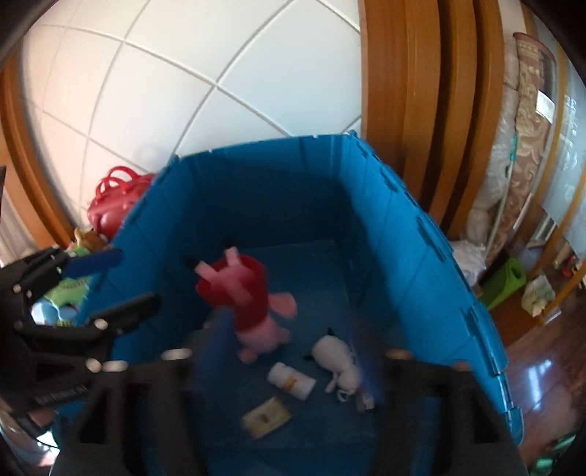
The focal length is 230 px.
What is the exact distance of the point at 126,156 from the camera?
1.659 ft

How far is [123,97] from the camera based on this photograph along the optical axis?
15.52 inches

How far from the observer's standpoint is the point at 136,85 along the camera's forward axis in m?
0.401

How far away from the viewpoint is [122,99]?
1.299ft

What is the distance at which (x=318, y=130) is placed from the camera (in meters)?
0.480

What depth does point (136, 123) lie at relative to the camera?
0.471 meters
